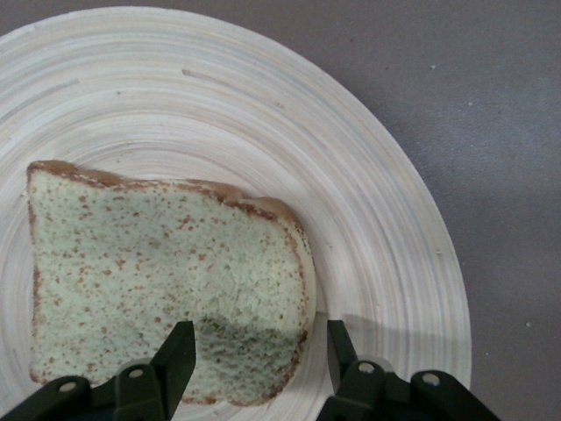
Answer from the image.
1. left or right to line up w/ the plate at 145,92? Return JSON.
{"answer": "left"}
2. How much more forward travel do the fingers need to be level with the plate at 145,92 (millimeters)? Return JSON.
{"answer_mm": 6}
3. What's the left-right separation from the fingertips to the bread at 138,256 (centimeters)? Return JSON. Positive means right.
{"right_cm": -5.7}
